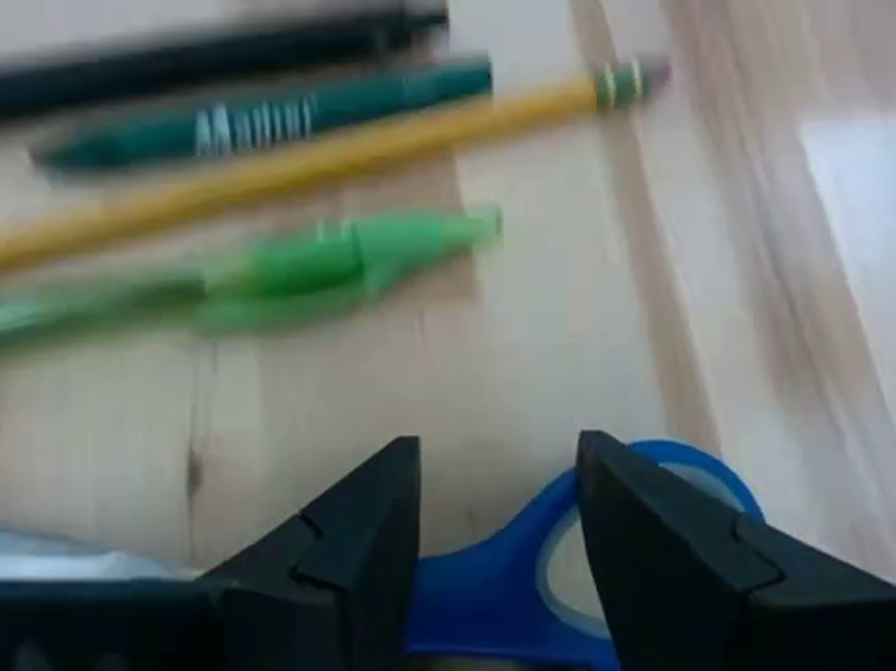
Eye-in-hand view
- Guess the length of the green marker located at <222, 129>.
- 3.1 inches
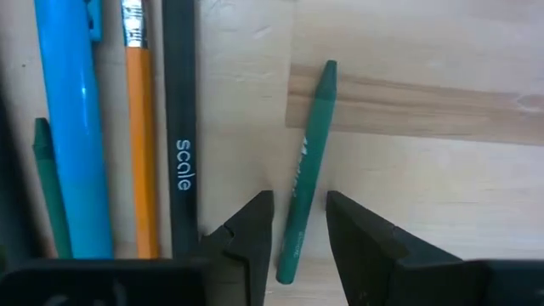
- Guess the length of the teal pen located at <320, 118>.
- 3.5 inches
